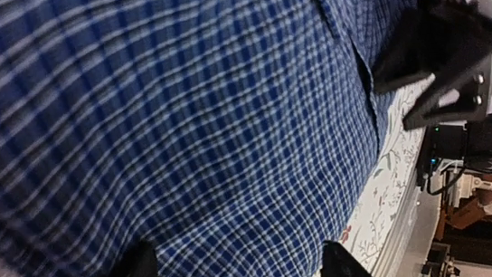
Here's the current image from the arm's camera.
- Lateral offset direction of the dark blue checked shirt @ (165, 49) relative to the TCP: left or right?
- Pretty sure it's left.
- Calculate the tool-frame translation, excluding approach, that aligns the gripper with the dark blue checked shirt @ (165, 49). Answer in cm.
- Move 2.5 cm left and 6.0 cm up.
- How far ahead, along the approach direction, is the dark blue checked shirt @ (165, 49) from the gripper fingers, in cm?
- The dark blue checked shirt @ (165, 49): 3.5 cm.
